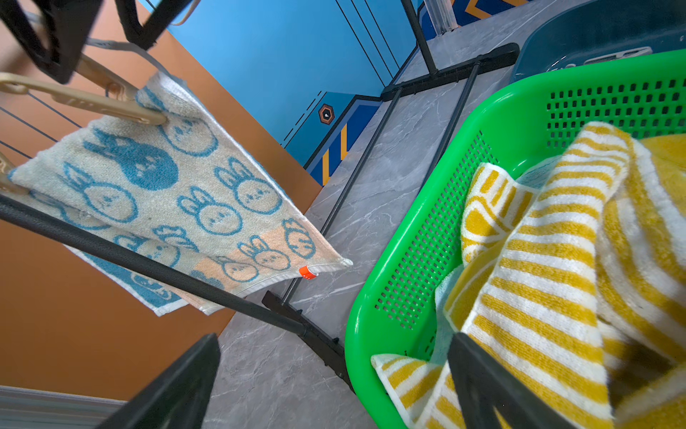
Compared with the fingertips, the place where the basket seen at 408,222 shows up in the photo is higher.
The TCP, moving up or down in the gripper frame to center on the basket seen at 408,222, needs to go 49 millimeters down.
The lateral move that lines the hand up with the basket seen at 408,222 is 83 millimeters to the right.
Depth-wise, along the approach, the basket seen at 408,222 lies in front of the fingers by 179 millimeters.
